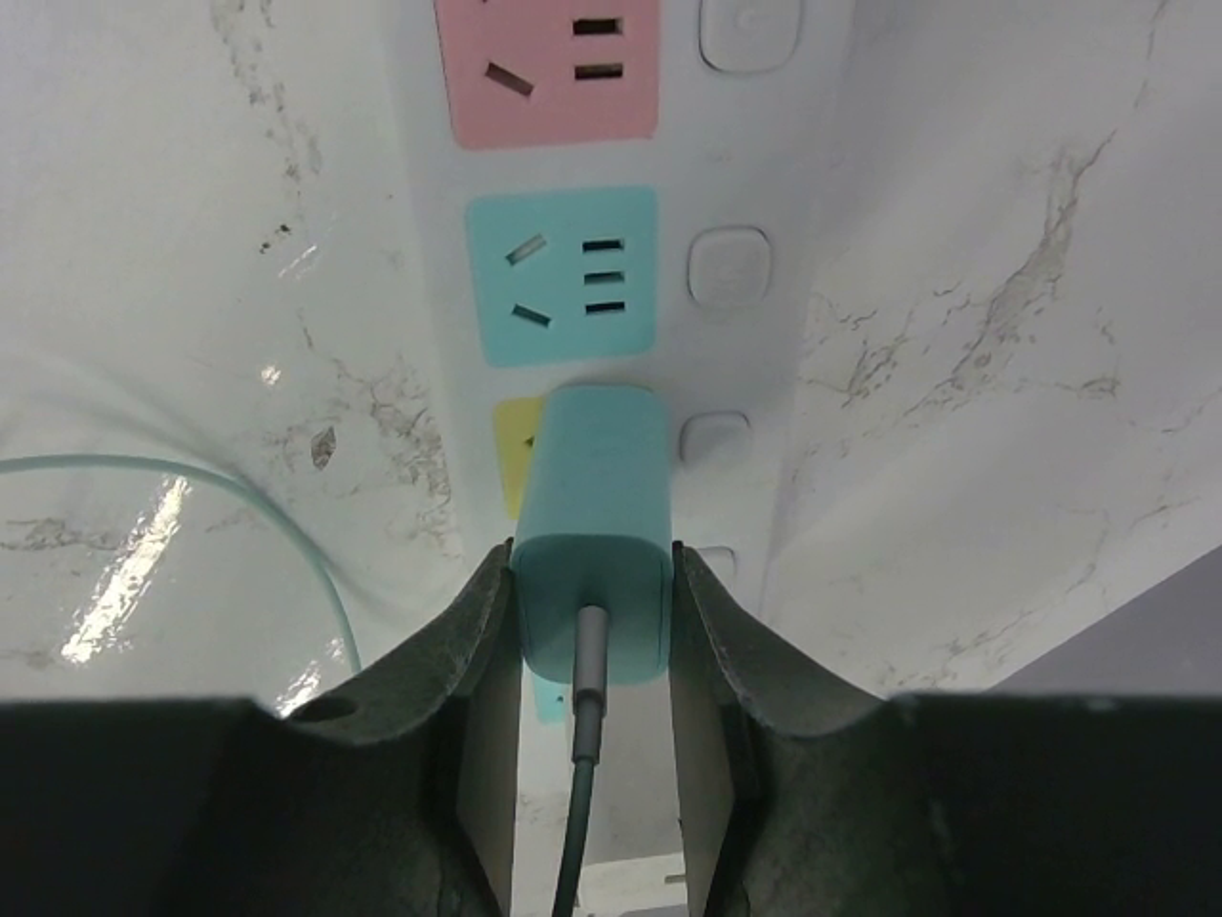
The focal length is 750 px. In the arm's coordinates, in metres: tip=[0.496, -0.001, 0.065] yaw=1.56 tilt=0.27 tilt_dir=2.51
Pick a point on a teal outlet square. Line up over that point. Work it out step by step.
Teal outlet square: at (562, 258)
Going straight down, the gripper lands at: (597, 564)
Error right in the image ≈ 0.001 m
Error up in the image ≈ 0.044 m
Image right, in the arm's axes = (cos(yaw), sin(yaw)) = (cos(1.56), sin(1.56)) = (0.011, 1.000)
Image up, in the arm's axes = (-sin(yaw), cos(yaw)) = (-1.000, 0.011)
Move = error right · image right + error up · image up = 0.001 · (0.011, 1.000) + 0.044 · (-1.000, 0.011) = (-0.044, 0.001) m
New position = tip + move = (0.496, -0.001) + (-0.044, 0.001) = (0.452, 0.000) m
Distance to move = √((-0.044)² + 0.001²) = 0.044 m
Lined up to begin with (within 0.02 m)? 0.044 ≥ 0.02, so no
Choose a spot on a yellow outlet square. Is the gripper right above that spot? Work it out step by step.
Yellow outlet square: at (516, 419)
Going straight down, the gripper lands at: (597, 564)
Error right in the image ≈ -0.013 m
Error up in the image ≈ 0.002 m
Image right, in the arm's axes = (cos(yaw), sin(yaw)) = (cos(1.56), sin(1.56)) = (0.011, 1.000)
Image up, in the arm's axes = (-sin(yaw), cos(yaw)) = (-1.000, 0.011)
Move = error right · image right + error up · image up = -0.013 · (0.011, 1.000) + 0.002 · (-1.000, 0.011) = (-0.002, -0.013) m
New position = tip + move = (0.496, -0.001) + (-0.002, -0.013) = (0.494, -0.014) m
Distance to move = √((-0.002)² + (-0.013)²) = 0.013 m
Lined up (within 0.02 m)? 0.013 < 0.02, so yes
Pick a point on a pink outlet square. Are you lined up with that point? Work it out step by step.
Pink outlet square: at (541, 71)
Going straight down, the gripper lands at: (597, 564)
Error right in the image ≈ -0.002 m
Error up in the image ≈ 0.081 m
Image right, in the arm's axes = (cos(yaw), sin(yaw)) = (cos(1.56), sin(1.56)) = (0.011, 1.000)
Image up, in the arm's axes = (-sin(yaw), cos(yaw)) = (-1.000, 0.011)
Move = error right · image right + error up · image up = -0.002 · (0.011, 1.000) + 0.081 · (-1.000, 0.011) = (-0.081, -0.001) m
New position = tip + move = (0.496, -0.001) + (-0.081, -0.001) = (0.415, -0.002) m
Distance to move = √((-0.081)² + (-0.001)²) = 0.081 m
Lined up (within 0.02 m)? 0.081 ≥ 0.02, so no
